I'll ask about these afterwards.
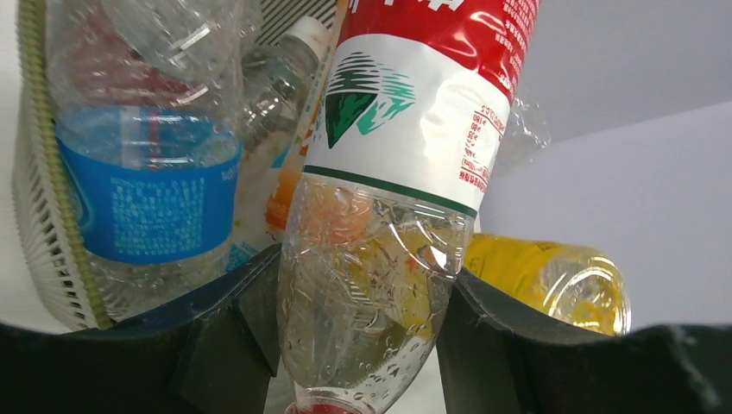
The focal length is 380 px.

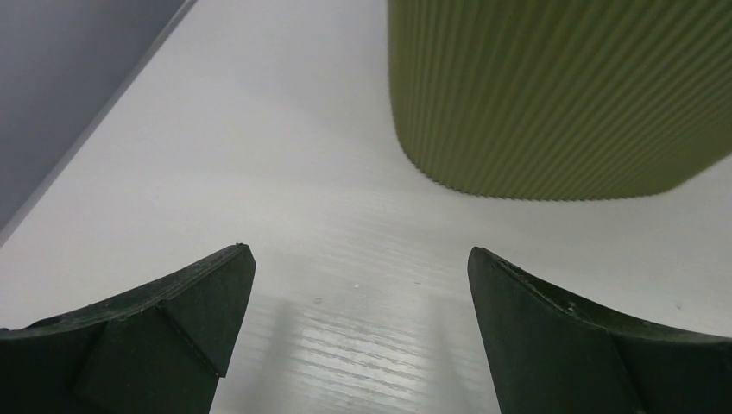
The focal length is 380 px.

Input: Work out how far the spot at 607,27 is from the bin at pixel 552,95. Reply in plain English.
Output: roughly 3 cm
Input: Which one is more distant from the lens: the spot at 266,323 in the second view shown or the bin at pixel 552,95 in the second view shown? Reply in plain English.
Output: The farther one is the spot at 266,323 in the second view shown.
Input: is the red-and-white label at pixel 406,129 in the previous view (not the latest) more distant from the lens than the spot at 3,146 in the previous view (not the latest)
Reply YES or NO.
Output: NO
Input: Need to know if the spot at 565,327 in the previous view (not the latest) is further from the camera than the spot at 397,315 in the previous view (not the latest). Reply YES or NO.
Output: NO
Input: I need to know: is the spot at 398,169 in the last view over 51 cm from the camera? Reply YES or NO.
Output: NO
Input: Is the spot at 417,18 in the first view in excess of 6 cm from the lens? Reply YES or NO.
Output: YES
